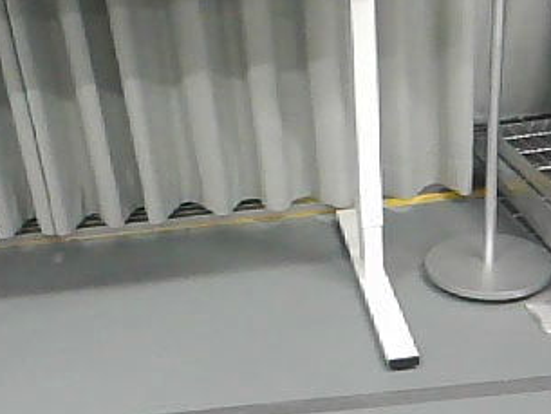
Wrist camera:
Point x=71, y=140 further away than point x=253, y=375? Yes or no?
Yes.
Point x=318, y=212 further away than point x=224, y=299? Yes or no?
Yes.
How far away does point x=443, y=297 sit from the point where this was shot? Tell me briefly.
The scene depth at point x=443, y=297 is 1.92 m.
